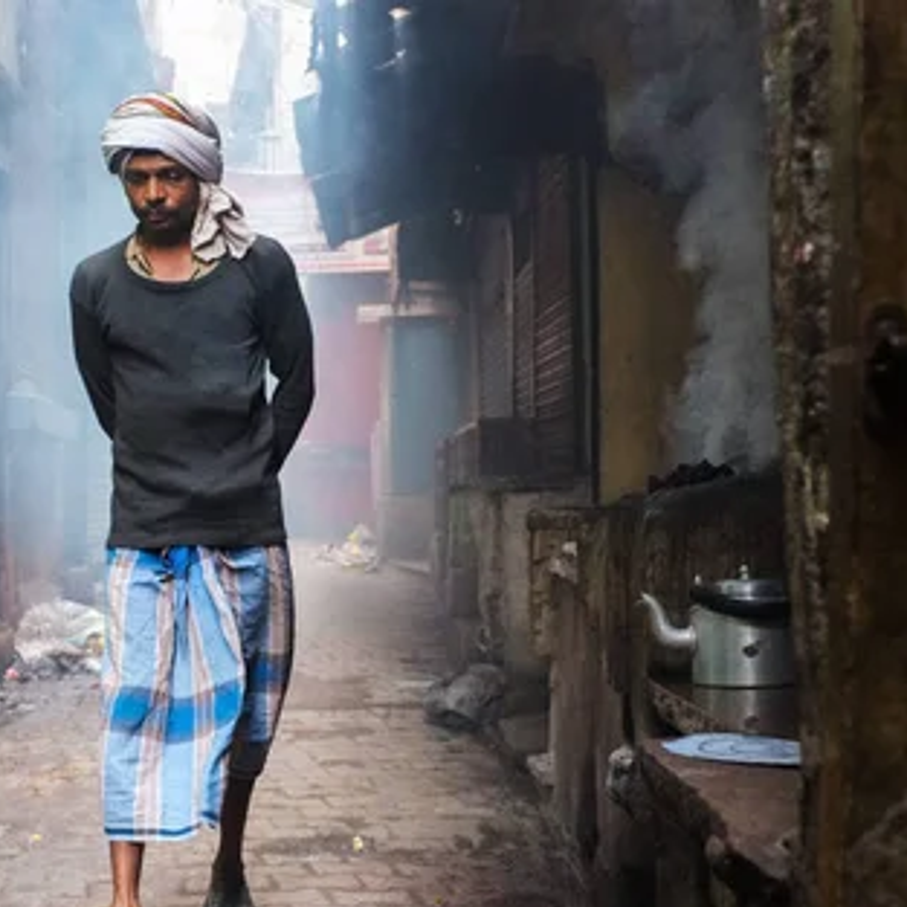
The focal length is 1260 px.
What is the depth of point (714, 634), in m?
2.91
